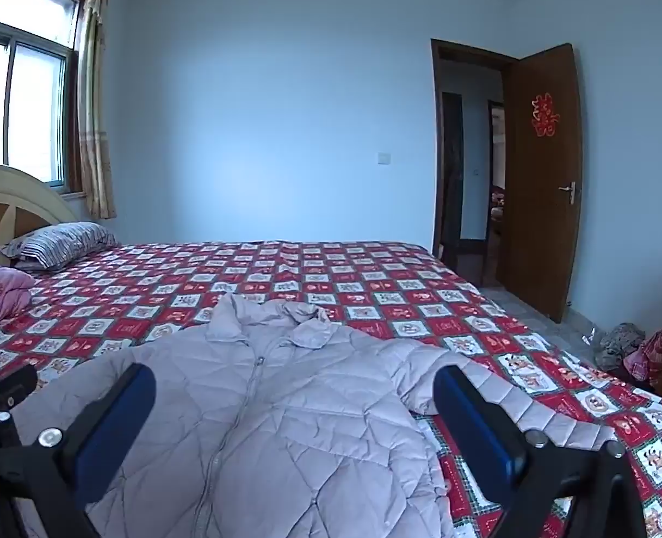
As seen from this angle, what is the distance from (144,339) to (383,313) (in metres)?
0.576

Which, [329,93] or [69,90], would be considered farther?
[329,93]

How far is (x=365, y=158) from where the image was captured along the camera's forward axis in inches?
94.02

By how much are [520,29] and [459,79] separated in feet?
5.112

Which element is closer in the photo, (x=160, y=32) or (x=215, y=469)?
(x=215, y=469)

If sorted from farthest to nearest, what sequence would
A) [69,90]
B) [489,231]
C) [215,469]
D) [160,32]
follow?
[489,231], [160,32], [69,90], [215,469]

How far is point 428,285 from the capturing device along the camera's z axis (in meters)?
1.012

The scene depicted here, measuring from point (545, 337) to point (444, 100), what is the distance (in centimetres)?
315.1

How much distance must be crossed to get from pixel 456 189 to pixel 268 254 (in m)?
3.338

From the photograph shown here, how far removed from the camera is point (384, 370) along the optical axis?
1.626 feet

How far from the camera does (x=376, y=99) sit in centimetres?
226.5

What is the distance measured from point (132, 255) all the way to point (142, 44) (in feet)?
6.370

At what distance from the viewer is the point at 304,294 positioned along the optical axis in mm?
947

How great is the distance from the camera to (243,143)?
7.481ft

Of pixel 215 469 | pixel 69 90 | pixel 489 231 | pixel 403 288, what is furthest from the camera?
pixel 489 231

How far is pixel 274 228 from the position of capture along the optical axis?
8.102 feet

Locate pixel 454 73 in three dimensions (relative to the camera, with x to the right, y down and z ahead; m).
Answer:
(1.684, -2.515, 3.602)

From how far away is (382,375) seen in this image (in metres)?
0.478

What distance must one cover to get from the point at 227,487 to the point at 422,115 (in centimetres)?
261.8

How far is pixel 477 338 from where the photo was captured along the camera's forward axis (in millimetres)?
687

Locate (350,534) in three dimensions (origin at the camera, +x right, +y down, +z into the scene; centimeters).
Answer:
(2.6, 24.0, 23.2)

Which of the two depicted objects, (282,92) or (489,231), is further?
(489,231)

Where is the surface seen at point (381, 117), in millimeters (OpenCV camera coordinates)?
(399, -1132, 2307)
